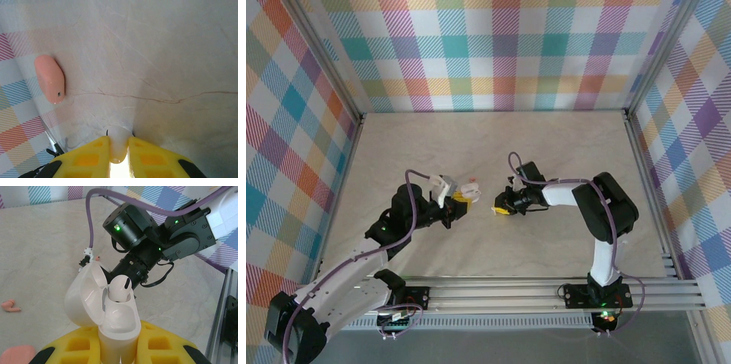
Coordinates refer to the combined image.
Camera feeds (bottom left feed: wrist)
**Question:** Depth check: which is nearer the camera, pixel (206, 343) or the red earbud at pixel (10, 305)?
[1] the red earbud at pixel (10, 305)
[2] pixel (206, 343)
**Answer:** 1

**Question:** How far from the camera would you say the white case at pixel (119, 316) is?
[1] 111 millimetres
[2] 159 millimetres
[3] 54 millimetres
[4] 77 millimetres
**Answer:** 4

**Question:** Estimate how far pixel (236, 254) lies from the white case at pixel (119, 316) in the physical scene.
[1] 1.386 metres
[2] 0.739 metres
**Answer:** 2

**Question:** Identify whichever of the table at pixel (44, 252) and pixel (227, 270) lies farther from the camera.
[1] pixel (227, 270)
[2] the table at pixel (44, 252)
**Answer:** 1

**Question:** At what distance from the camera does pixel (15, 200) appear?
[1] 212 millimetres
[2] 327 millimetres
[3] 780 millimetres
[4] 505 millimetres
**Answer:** 4

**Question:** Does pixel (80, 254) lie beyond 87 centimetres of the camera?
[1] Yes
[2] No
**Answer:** 2

